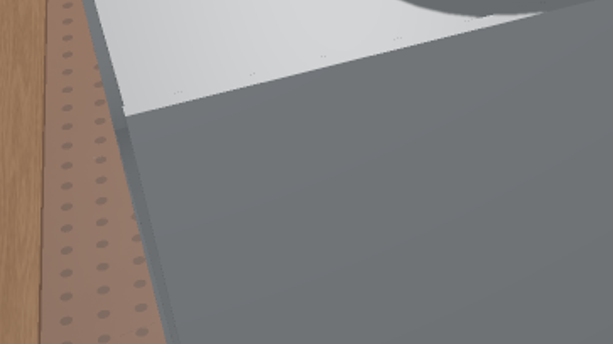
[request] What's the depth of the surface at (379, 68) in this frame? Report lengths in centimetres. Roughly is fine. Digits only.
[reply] 56
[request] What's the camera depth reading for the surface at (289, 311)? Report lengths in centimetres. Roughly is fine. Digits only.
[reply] 60
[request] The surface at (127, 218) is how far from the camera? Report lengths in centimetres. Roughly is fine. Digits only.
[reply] 119
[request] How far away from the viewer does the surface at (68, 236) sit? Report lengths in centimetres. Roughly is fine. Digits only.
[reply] 118
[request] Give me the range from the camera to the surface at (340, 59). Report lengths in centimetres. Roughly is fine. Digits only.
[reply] 55
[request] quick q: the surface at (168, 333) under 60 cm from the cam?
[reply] no
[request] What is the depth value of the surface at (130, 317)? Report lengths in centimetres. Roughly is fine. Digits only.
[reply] 111
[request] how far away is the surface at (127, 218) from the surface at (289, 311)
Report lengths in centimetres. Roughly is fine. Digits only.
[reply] 59
